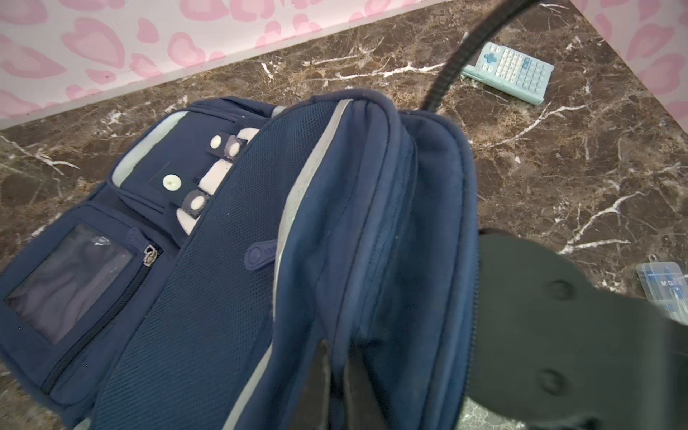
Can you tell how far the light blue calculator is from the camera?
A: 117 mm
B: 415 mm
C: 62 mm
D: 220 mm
B

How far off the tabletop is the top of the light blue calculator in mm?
17 mm

